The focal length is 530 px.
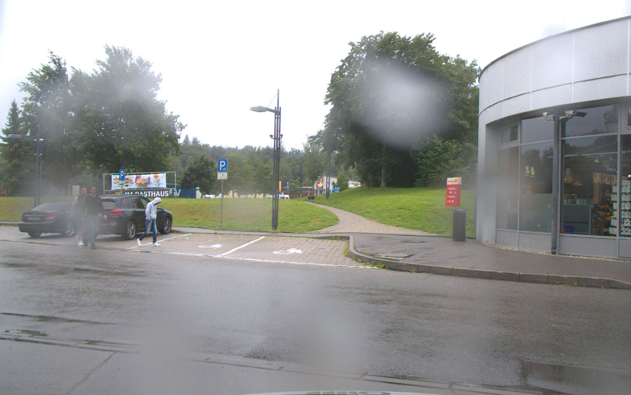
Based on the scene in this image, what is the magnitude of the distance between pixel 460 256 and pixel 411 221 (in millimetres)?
13317

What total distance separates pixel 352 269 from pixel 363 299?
10.8 feet

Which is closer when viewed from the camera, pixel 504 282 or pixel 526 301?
pixel 526 301

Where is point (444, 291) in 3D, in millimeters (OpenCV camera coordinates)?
(2076, 1544, 8894)

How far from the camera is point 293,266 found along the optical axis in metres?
12.2

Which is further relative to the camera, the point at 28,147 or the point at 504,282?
the point at 28,147

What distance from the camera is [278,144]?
23389 millimetres

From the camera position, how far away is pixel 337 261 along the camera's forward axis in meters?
13.4

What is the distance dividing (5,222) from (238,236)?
19992 mm

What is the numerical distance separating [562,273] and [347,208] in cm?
2537

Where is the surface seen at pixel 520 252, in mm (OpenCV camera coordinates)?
(5213, 1436, 13848)

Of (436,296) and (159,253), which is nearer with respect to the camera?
(436,296)

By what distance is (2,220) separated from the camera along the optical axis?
35056 mm

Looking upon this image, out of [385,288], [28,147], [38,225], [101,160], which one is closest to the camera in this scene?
[385,288]

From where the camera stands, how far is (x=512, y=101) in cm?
1511

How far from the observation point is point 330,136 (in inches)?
1742

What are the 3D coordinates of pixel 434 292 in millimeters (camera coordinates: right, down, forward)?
(1866, 1517, 8659)

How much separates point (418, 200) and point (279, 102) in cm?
1163

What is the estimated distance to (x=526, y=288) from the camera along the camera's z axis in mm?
9190

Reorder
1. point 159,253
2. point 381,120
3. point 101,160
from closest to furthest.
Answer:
point 159,253, point 381,120, point 101,160

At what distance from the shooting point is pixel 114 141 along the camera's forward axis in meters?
58.6

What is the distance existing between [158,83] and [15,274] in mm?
45864

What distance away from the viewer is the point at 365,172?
53875 mm
